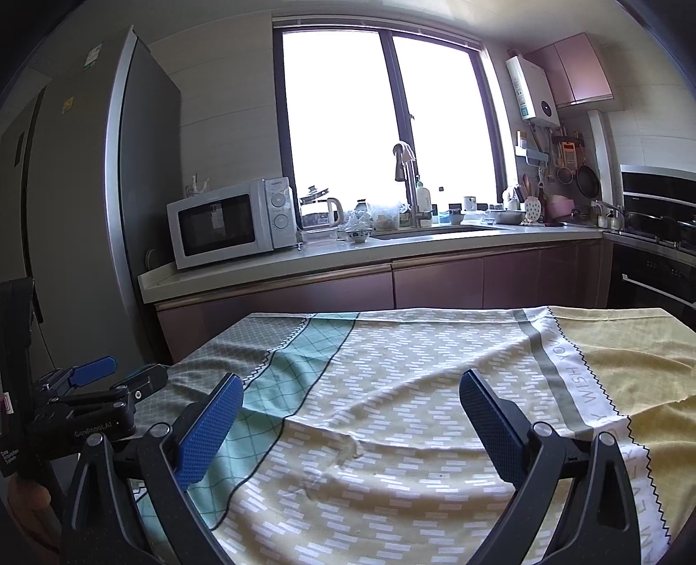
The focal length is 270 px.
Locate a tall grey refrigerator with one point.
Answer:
(87, 196)

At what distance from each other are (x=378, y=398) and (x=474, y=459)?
0.12 m

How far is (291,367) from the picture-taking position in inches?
13.25

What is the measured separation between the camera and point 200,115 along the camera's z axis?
0.93 metres

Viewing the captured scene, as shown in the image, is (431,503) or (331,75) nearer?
(431,503)

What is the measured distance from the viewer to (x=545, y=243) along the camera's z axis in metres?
0.89

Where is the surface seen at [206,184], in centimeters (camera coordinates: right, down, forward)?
(-61.4, -50.1, 95.0)

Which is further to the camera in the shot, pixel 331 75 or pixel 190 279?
pixel 331 75

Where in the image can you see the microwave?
(233, 222)

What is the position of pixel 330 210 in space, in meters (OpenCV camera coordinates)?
(-0.085, -0.407, 1.147)

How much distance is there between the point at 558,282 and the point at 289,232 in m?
1.19

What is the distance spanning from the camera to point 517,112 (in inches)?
48.54

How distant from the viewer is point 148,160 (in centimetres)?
66.4

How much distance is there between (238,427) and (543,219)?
1947 millimetres

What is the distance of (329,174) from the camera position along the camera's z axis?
1292mm

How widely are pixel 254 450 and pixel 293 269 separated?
54.7 cm

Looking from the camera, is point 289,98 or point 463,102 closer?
point 289,98

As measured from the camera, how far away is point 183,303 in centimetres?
65.8

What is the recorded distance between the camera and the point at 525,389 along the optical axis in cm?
23.2
